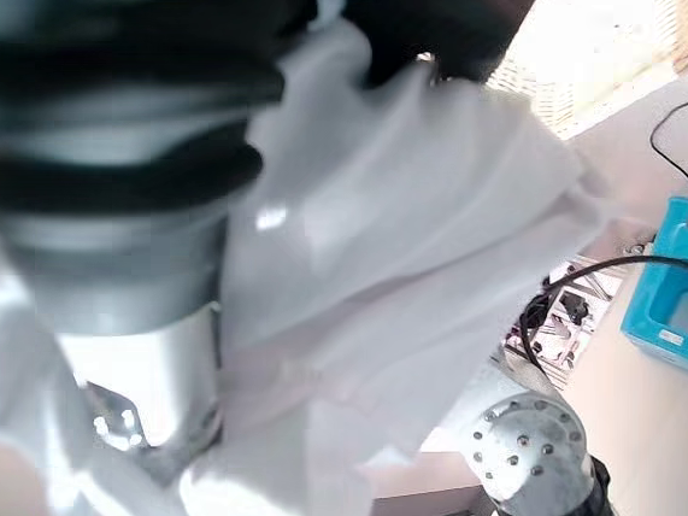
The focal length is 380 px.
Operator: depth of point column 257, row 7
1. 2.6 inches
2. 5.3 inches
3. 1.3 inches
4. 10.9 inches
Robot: 1.
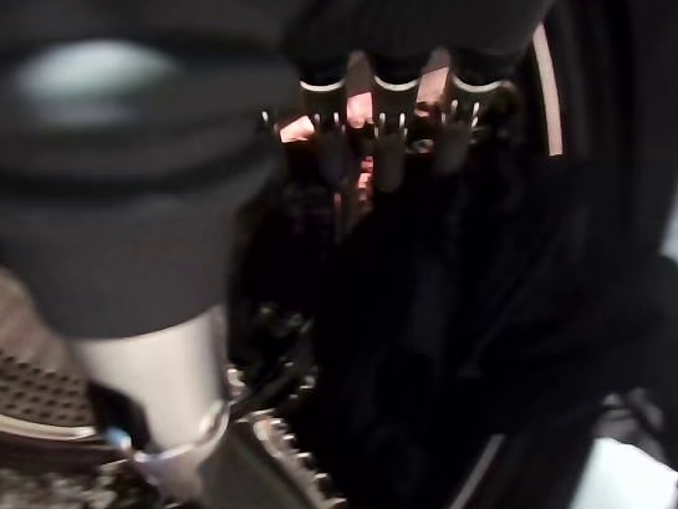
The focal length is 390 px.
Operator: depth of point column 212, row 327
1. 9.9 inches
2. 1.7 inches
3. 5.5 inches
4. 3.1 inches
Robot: 4.
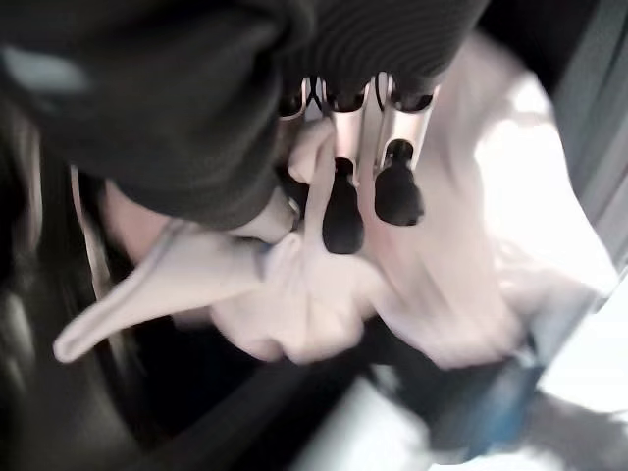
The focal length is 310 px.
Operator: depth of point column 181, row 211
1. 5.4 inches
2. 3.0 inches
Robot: 2.
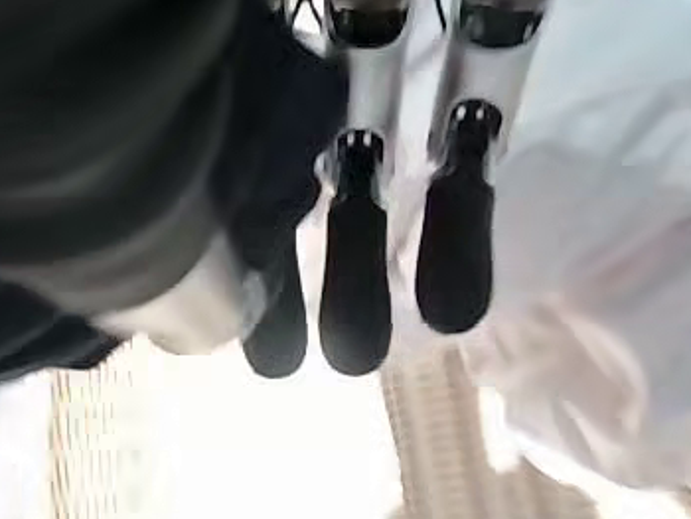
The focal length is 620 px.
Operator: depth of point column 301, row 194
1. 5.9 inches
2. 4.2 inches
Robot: 2.
